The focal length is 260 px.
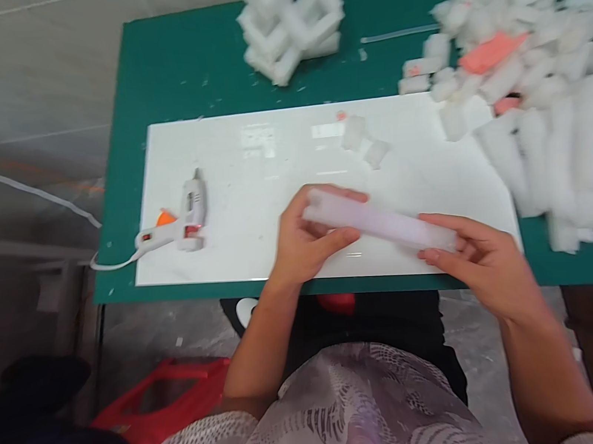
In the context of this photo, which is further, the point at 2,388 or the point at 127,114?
the point at 2,388

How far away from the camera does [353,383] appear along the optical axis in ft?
1.05

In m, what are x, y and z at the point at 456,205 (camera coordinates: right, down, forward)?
(0.243, -0.026, 0.387)

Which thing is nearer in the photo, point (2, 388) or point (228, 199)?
point (228, 199)

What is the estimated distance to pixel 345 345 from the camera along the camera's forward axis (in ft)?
1.48

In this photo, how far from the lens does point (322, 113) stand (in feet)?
1.45

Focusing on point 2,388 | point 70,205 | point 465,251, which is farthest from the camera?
point 70,205

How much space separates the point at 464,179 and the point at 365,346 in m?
0.32

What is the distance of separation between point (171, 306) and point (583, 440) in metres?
1.18

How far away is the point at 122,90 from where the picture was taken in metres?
0.49

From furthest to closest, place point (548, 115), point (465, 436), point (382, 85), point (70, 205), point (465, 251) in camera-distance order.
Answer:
point (70, 205) → point (382, 85) → point (548, 115) → point (465, 251) → point (465, 436)

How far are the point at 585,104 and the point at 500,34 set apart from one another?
17.3cm

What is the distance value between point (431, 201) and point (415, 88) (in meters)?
0.19

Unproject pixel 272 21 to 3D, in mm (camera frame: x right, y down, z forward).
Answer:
(-36, -303, 386)

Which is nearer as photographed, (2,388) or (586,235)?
(586,235)

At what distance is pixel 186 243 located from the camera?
16.16 inches

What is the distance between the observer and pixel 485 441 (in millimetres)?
238

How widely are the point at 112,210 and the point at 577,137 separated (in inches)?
27.94

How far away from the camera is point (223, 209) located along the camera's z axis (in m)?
0.44

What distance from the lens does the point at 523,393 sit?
319mm

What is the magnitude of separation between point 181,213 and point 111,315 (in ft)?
3.58

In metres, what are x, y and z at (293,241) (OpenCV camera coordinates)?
(-0.003, 0.021, 0.280)

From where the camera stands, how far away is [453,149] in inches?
15.95
